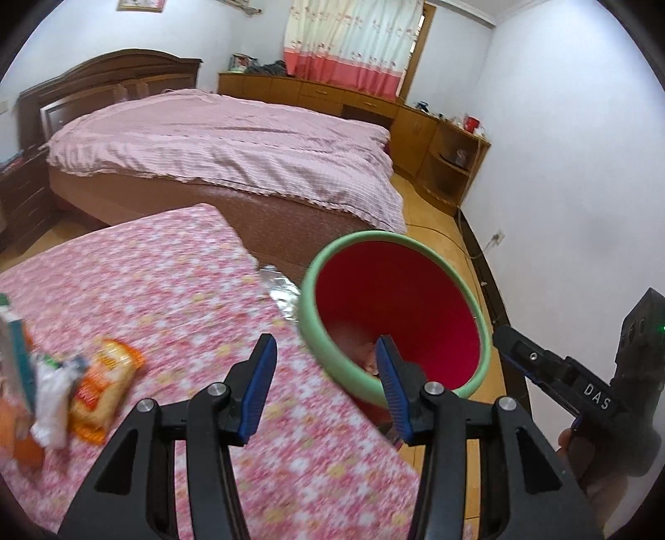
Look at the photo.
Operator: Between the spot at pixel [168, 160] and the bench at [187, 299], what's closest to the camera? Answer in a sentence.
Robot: Of the spot at pixel [168, 160] and the bench at [187, 299], nearest the camera position is the bench at [187, 299].
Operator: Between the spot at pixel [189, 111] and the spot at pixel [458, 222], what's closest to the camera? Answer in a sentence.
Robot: Of the spot at pixel [189, 111] and the spot at pixel [458, 222], nearest the camera position is the spot at pixel [189, 111].
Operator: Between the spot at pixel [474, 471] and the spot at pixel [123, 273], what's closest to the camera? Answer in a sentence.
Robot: Of the spot at pixel [474, 471] and the spot at pixel [123, 273], nearest the camera position is the spot at pixel [123, 273].
